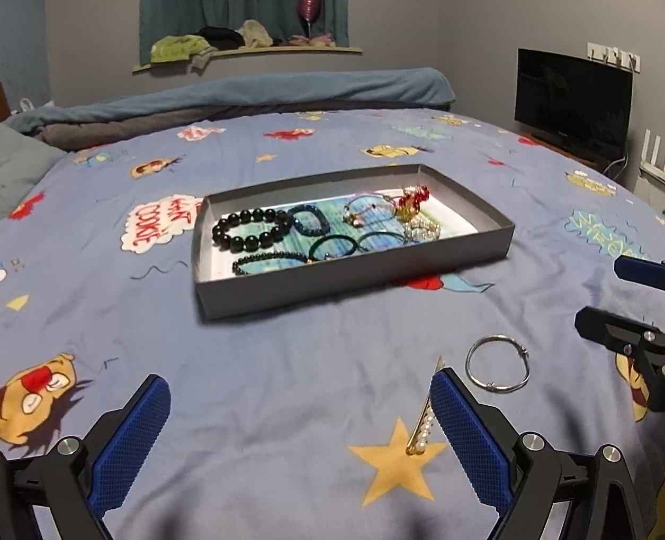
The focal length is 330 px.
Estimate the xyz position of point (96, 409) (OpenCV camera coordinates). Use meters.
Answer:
(-0.148, 0.088, 0.152)

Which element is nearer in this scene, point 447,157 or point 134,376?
point 134,376

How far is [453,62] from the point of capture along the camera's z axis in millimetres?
1985

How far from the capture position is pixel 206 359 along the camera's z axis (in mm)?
203

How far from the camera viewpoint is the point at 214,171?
545 mm

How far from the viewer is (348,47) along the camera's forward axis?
78.91 inches

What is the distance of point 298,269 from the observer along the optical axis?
0.234m

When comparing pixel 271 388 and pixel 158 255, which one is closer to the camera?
pixel 271 388

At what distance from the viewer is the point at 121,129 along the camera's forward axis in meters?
0.876

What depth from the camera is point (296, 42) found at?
2150 mm

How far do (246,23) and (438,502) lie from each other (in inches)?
114.31

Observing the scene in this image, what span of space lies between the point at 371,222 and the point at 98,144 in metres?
1.065

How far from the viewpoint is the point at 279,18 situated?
2.180 m

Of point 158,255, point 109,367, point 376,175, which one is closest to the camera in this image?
point 109,367

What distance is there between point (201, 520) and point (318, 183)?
0.375 metres

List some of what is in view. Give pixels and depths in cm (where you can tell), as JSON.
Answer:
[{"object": "folded blue blanket", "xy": [249, 94], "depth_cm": 103.2}, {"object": "blue cartoon-print sheet", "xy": [249, 385], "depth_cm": 18.6}, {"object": "shallow grey box", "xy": [355, 282], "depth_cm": 25.7}, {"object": "dark TV screen", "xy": [572, 100]}, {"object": "black bead bracelet", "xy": [251, 229]}, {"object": "pearl hair clip", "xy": [423, 425], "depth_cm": 15.9}]

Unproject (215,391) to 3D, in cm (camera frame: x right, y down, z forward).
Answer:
(-7.1, 7.5, 18.1)

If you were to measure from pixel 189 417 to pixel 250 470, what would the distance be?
51 millimetres
